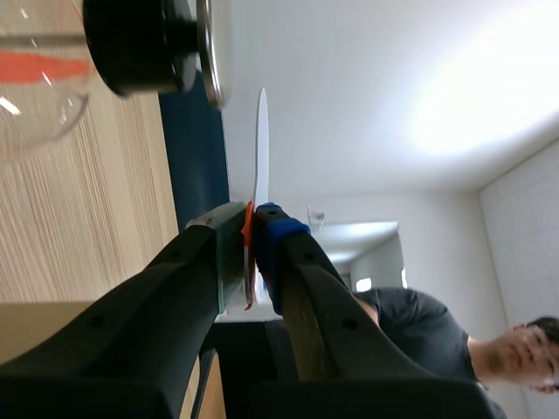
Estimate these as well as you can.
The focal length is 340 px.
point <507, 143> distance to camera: 2.18m
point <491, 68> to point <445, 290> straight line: 1.82m
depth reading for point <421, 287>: 2.77m
